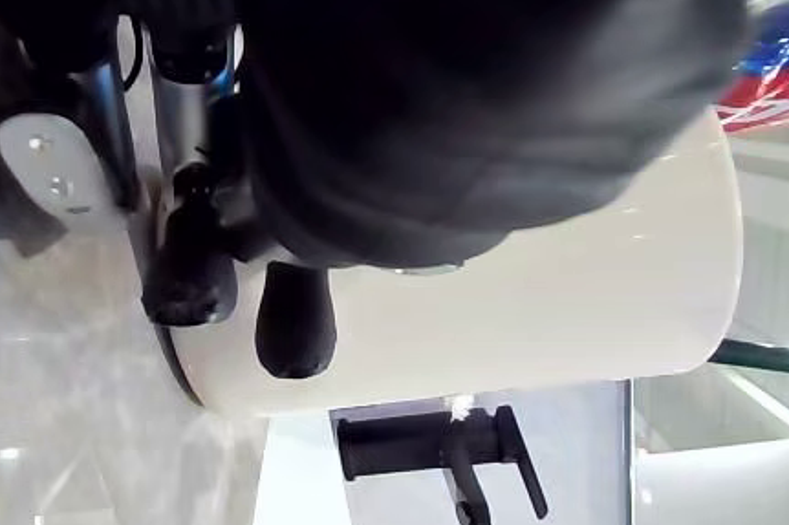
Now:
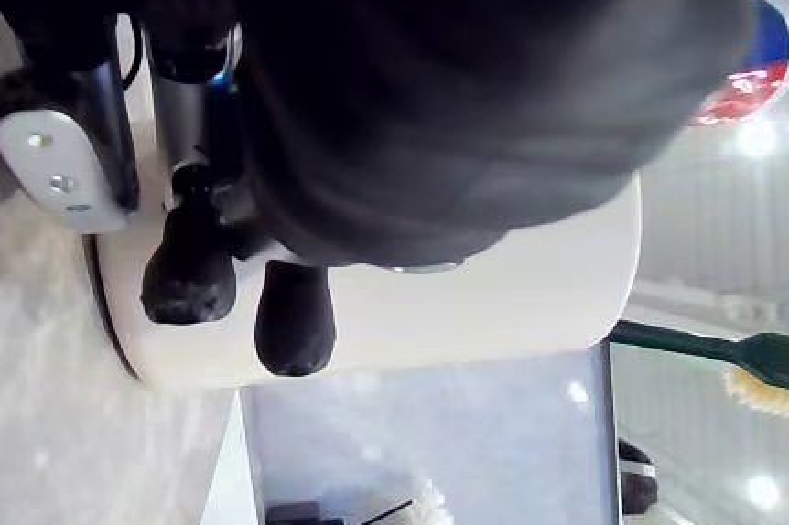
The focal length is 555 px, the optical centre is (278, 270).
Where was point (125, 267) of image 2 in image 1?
hidden
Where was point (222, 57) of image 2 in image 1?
on the gripper
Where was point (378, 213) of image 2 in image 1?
on the gripper
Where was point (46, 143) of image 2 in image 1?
on the gripper
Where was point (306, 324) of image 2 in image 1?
on the gripper
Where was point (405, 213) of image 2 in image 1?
on the gripper
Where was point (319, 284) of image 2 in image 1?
on the gripper
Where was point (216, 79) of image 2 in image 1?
on the gripper
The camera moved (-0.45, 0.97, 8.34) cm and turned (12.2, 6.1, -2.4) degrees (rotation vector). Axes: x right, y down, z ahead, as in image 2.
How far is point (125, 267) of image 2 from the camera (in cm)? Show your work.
In image 1: hidden, so can't triangulate
Depth by eye ~ 15.7 cm
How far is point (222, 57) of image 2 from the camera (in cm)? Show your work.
In image 1: it moves with the camera, so can't triangulate
Depth by eye ~ 9.5 cm
